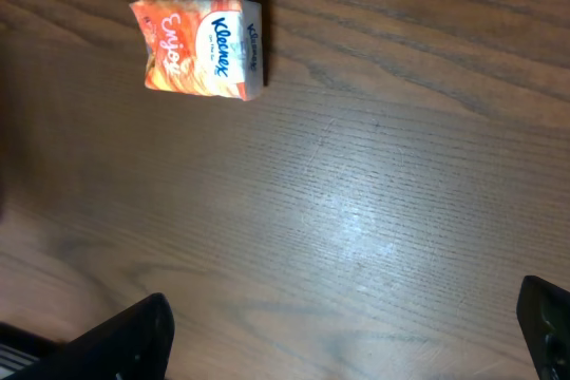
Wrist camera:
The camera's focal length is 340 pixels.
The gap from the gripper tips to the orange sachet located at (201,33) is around 6 inches.
